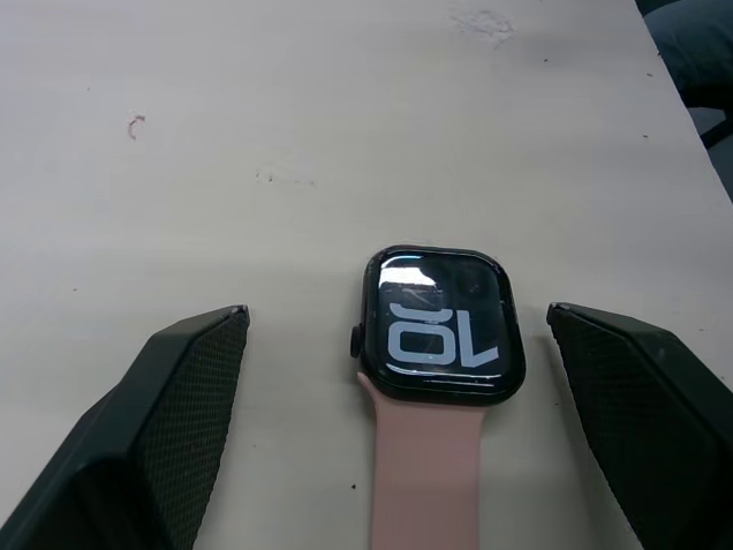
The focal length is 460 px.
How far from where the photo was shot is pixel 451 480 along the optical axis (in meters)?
0.086

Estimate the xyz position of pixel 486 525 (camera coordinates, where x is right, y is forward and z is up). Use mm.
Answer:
(23, 86, -48)

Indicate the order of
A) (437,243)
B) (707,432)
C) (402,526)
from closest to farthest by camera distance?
1. (707,432)
2. (402,526)
3. (437,243)

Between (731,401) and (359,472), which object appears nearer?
(731,401)

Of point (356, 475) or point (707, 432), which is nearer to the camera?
point (707, 432)

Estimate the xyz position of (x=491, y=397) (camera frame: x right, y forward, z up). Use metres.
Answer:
(0.025, 0.089, -0.024)

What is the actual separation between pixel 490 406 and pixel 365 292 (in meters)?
0.035

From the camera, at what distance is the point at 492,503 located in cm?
8.8

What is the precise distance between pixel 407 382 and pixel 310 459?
0.99 inches

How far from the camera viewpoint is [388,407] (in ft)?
0.299

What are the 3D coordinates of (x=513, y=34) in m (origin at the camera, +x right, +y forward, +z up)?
(0.059, 0.179, 0.097)

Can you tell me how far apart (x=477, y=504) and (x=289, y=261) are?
2.70 inches

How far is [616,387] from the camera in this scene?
7.7 cm

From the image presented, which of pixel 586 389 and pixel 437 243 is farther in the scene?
pixel 437 243

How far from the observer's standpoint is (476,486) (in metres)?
0.086

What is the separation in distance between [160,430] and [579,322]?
75 mm

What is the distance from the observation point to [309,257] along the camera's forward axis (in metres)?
0.115

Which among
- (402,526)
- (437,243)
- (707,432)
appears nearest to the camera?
(707,432)

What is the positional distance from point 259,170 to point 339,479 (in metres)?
0.086

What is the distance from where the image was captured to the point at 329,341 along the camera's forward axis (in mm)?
104

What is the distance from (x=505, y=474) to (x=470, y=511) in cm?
1.2

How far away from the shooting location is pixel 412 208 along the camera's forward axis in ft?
0.413

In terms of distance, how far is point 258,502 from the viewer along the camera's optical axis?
0.281 feet
